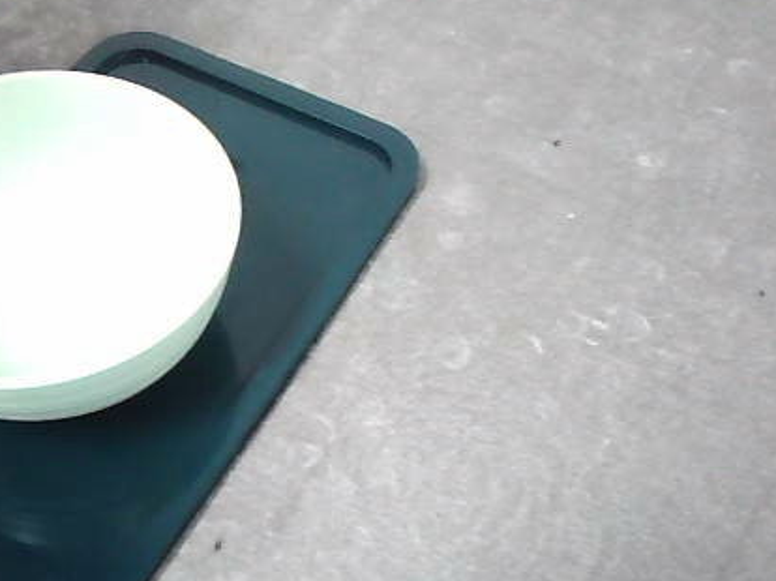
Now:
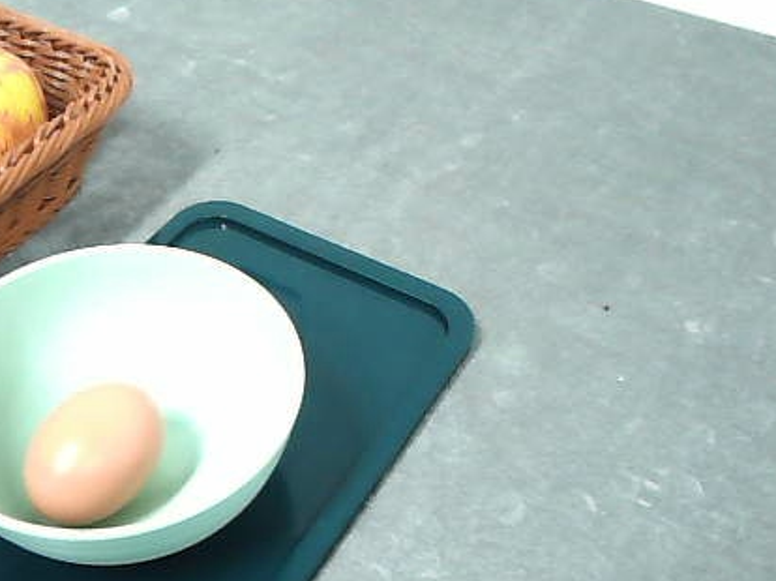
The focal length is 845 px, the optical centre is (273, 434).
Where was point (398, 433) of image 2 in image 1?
[340, 279]
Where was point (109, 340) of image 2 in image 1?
[23, 182]
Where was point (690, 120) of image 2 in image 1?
out of view
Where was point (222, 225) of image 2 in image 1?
[144, 60]
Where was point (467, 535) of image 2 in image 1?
[412, 381]
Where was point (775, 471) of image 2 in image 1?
[723, 306]
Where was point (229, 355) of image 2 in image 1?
[156, 195]
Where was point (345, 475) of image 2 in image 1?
[286, 324]
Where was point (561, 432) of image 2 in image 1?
[509, 273]
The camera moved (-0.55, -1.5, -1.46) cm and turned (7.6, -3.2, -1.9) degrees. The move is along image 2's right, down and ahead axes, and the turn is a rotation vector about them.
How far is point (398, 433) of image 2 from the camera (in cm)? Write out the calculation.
In image 1: (340, 279)
Lens distortion: small
With the camera's turn undone = (340, 279) rotated by (-7.6, 3.2, 1.9) degrees = (390, 395)
Shift in y = 395 − 433 = -38 px
Pixels from centre = 395 − 434 = -39 px
Depth = (focal length × move down − pixels from centre × move ahead) ÷ shift = (845 × (-1.5) − (-39) × (-1.46)) ÷ (-38) = (-1267.5 − 56.94) ÷ (-38) = -1324.44 ÷ (-38) = 34.9 cm
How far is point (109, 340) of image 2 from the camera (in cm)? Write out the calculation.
In image 1: (23, 182)
Lens distortion: small
With the camera's turn undone = (23, 182) rotated by (-7.6, 3.2, 1.9) degrees = (87, 296)
Shift in y = 296 − 340 = -44 px
Pixels from centre = 296 − 434 = -138 px
Depth = (focal length × move down − pixels from centre × move ahead) ÷ shift = (845 × (-1.5) − (-138) × (-1.46)) ÷ (-44) = (-1267.5 − 201.48) ÷ (-44) = -1468.98 ÷ (-44) = 33.4 cm
